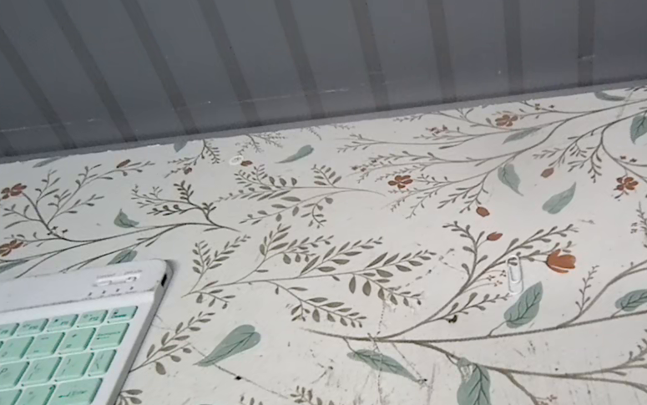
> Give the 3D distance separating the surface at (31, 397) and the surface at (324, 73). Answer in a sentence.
In the real scene, the surface at (31, 397) and the surface at (324, 73) are separated by 28.8cm, point to point.
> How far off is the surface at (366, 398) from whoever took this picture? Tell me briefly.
The surface at (366, 398) appears at a camera distance of 24.4cm.
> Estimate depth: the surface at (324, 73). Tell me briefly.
The depth of the surface at (324, 73) is 48.0cm.
